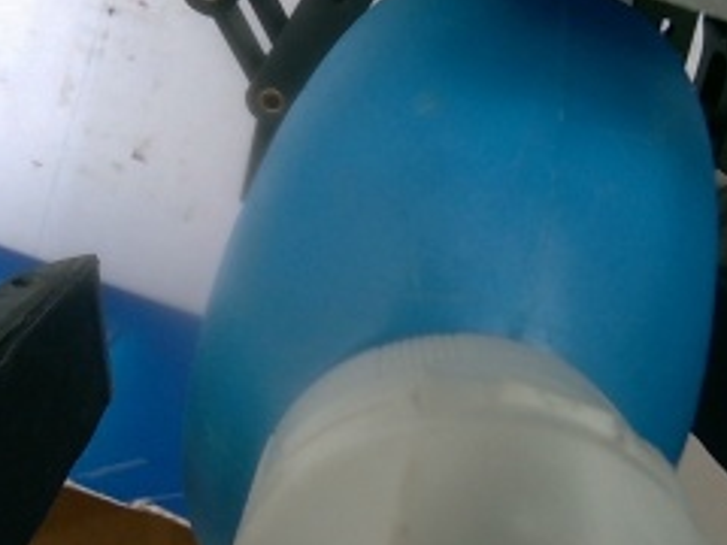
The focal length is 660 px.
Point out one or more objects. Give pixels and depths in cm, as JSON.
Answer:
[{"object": "pale cap", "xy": [468, 482], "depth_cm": 5.1}]

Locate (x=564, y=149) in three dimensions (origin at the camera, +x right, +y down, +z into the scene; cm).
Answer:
(2.3, -1.4, 7.6)

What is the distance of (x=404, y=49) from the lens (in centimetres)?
8.1

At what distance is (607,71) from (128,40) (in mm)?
308

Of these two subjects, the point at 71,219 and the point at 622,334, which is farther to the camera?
the point at 71,219

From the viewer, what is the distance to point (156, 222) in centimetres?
36.5

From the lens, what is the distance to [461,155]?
0.074 metres

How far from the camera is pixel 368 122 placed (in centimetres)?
7.8

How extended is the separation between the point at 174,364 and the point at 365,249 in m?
0.274

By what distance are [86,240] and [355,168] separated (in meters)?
0.331

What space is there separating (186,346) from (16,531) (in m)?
0.281

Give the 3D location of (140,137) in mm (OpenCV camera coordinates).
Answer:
(-122, -74, 349)

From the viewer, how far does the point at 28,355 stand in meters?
0.075

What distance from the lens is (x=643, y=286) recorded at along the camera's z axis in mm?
76

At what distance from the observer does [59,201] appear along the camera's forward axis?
359 millimetres

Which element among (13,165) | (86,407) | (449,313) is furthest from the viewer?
(13,165)

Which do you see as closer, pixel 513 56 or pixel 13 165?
pixel 513 56

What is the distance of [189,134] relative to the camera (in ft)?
1.146
